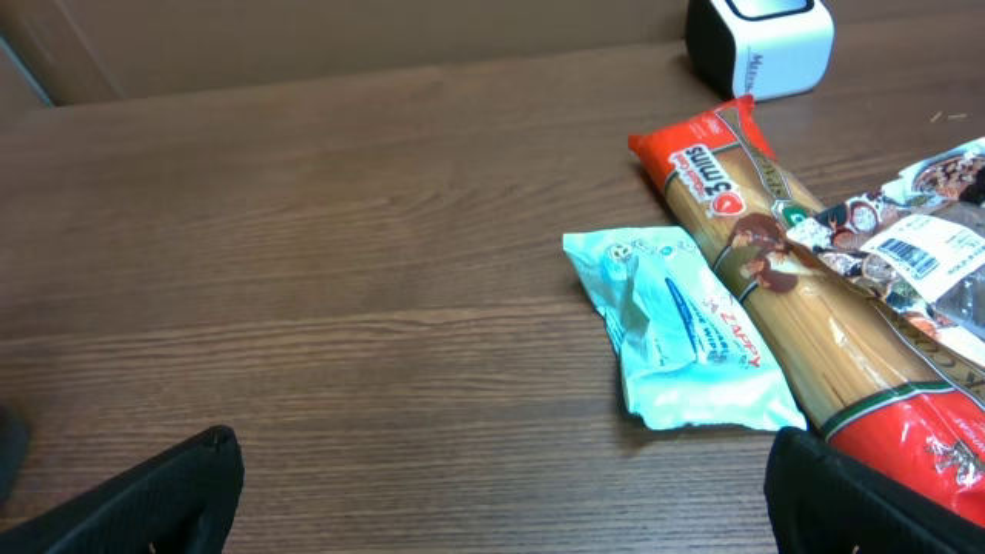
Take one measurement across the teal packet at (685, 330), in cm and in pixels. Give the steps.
Real span ≈ 6.7 cm
Opposite edges: (620, 357), (743, 308)
Span in the image = sqrt((743 - 620)^2 + (357 - 308)^2) = 132 px
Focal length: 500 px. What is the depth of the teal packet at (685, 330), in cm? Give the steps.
Depth = focal length * real span / span in the image = 500 * 6.7 / 132 = 25.4 cm
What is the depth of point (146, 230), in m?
0.402
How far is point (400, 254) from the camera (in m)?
0.350
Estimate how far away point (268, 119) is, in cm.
52.6
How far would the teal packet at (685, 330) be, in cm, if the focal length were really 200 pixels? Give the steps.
Depth = focal length * real span / span in the image = 200 * 6.7 / 132 = 10.2 cm
